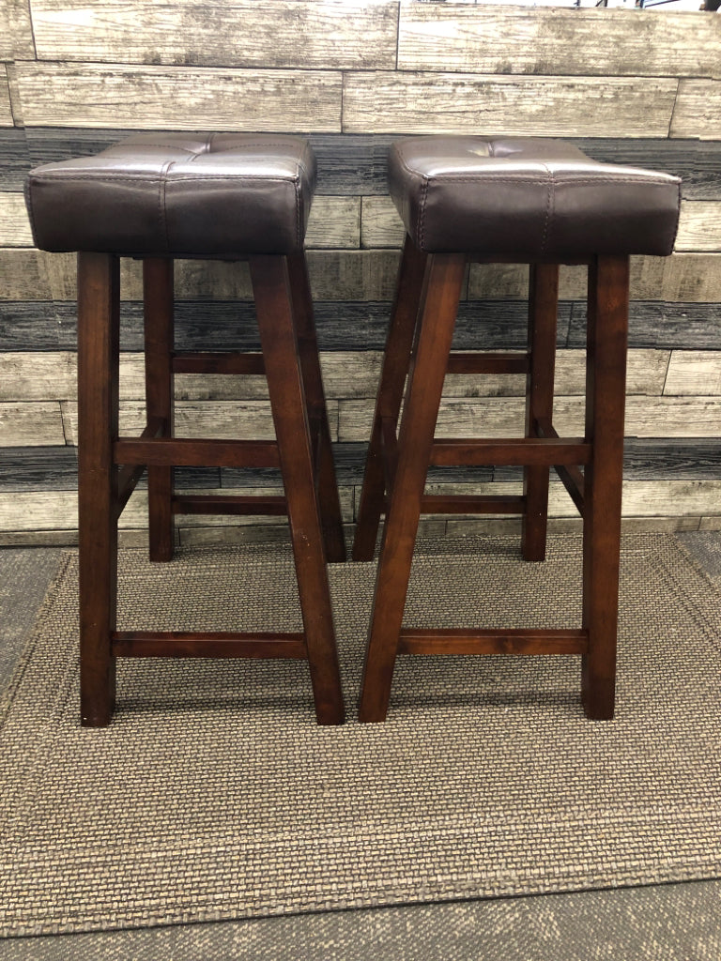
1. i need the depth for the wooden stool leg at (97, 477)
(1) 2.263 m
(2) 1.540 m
2
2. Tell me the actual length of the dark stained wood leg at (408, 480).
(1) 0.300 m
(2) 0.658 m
2
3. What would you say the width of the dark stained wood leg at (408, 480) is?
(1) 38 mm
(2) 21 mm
1
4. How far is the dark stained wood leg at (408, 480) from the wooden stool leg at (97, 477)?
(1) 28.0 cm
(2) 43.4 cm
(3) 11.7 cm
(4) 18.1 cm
2
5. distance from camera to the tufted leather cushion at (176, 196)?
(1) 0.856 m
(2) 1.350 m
2
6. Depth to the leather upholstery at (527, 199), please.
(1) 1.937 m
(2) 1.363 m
2
